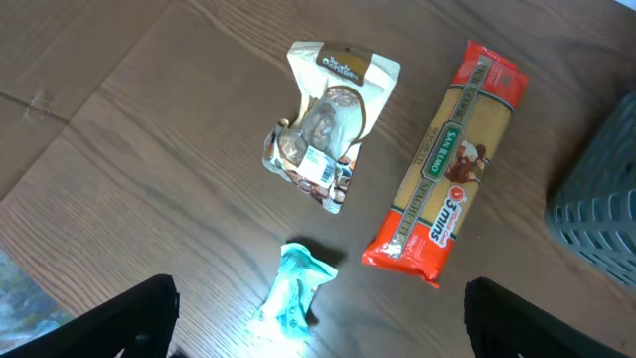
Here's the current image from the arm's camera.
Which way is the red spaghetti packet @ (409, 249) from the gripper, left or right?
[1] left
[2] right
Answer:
[2] right
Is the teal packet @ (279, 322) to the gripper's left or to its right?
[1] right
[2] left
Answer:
[2] left
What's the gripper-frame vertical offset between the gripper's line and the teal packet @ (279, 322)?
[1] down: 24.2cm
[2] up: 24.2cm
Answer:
[1] down: 24.2cm
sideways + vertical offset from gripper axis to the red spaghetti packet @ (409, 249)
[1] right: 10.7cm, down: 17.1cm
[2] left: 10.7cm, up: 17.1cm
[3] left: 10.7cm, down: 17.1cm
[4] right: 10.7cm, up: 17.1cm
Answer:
[1] right: 10.7cm, down: 17.1cm
